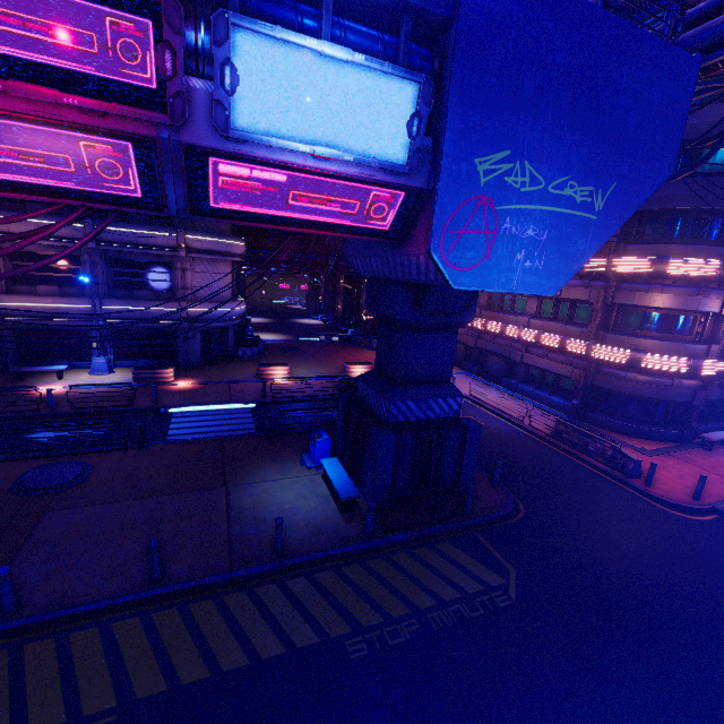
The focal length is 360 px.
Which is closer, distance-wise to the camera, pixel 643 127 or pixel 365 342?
pixel 643 127

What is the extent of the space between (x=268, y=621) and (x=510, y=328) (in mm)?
23319

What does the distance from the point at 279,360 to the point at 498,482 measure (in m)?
20.5

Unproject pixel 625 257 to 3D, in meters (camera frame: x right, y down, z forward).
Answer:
(13.58, -5.40, 18.69)

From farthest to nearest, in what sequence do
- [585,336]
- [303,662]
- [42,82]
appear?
[585,336] → [303,662] → [42,82]

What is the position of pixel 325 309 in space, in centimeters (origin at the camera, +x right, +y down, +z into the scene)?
(-559, -800, 5503)

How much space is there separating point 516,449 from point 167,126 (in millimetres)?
17805

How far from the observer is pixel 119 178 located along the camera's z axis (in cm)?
626

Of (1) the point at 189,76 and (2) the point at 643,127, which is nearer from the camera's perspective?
(1) the point at 189,76

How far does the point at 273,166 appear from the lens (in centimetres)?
665

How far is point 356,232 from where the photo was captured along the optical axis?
27.5 feet

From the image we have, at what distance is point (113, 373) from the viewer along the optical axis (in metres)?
23.2

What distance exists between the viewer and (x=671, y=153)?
31.6 ft

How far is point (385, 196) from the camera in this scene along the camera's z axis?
7.70 meters

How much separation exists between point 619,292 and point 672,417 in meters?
7.39

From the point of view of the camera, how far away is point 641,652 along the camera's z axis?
8117 mm

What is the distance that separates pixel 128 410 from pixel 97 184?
14.9 m

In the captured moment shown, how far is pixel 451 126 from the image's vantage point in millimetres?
7215

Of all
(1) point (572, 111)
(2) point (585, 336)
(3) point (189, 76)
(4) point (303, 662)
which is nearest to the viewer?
(3) point (189, 76)

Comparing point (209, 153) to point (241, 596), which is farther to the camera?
point (241, 596)

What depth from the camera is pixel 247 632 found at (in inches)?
309

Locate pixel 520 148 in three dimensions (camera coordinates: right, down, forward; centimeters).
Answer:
(348, -466, 792)

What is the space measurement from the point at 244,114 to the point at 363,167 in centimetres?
228
